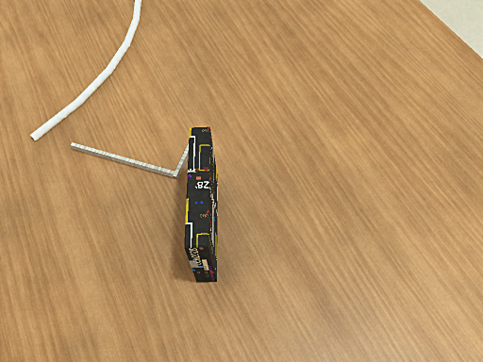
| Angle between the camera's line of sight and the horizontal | 60° |
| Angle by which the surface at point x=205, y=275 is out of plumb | 0° |
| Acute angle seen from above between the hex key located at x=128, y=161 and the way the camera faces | 68° |
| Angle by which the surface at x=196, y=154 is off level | 0° |
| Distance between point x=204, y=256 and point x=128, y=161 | 11 cm |
